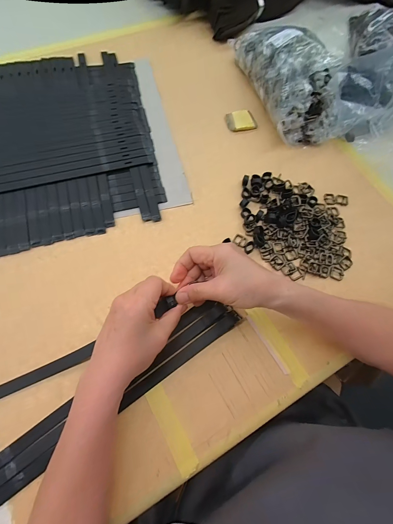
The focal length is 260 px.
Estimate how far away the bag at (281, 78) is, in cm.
49.4
